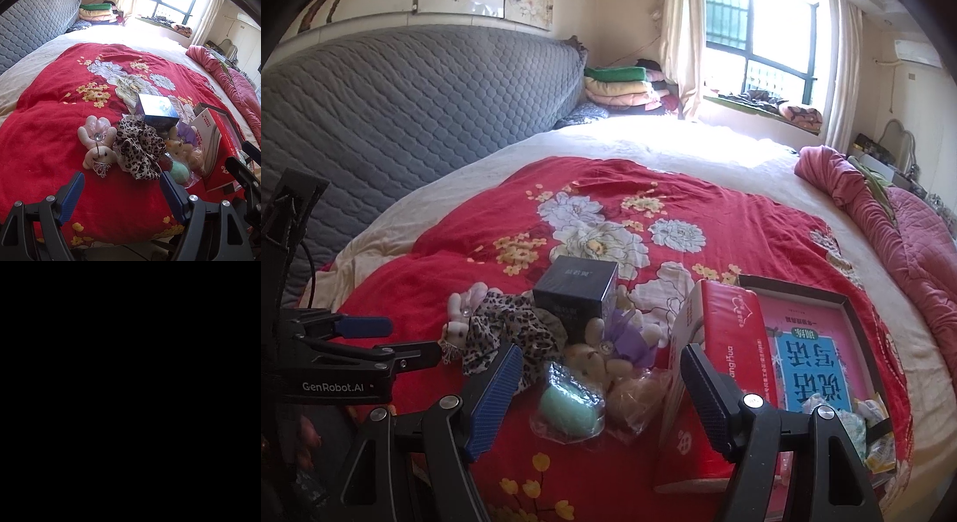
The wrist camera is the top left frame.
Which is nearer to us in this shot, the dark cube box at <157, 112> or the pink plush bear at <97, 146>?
pink plush bear
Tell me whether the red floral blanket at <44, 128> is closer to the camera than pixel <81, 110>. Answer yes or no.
yes
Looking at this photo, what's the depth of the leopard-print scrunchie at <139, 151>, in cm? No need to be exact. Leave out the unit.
18
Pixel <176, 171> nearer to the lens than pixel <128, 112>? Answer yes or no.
yes
